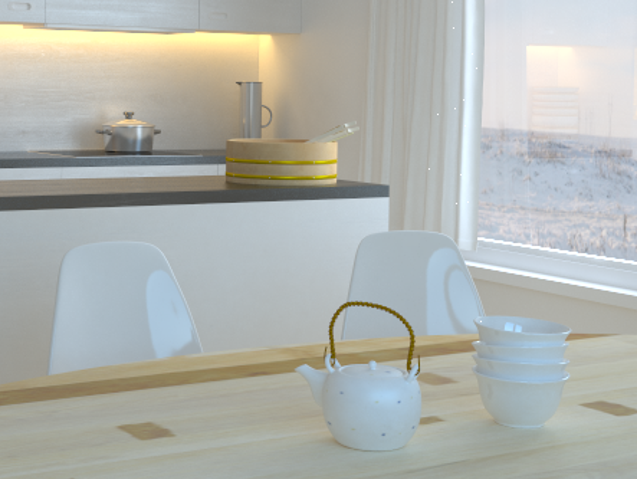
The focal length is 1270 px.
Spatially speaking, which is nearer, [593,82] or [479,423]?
[479,423]

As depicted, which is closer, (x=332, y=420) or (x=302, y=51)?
(x=332, y=420)

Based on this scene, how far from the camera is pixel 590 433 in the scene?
2.07 meters

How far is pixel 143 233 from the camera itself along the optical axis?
3735mm

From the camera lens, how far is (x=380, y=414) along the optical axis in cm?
189

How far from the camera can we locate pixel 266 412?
2123 mm

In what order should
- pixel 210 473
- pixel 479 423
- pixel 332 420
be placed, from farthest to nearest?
1. pixel 479 423
2. pixel 332 420
3. pixel 210 473

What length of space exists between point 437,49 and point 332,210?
5.06ft

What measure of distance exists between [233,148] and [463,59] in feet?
4.87

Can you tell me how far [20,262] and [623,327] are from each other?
2.36m

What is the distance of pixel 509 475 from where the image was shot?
1833mm

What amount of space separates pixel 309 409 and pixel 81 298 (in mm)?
880

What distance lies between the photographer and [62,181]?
407cm

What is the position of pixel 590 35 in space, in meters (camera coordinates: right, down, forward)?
(1.04, -0.79, 5.00)

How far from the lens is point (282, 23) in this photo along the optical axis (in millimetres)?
6324

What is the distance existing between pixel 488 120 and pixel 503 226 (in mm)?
454

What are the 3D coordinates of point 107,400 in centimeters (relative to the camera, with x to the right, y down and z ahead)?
(-36, 27, 215)

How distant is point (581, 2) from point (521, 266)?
3.58ft

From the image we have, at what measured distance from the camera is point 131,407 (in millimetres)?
2112

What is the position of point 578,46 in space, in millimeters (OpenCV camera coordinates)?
(1006, -753, 5049)

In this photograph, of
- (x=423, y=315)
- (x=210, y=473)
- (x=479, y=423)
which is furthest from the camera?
(x=423, y=315)

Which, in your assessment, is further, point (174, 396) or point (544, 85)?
point (544, 85)

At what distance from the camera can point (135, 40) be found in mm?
6287
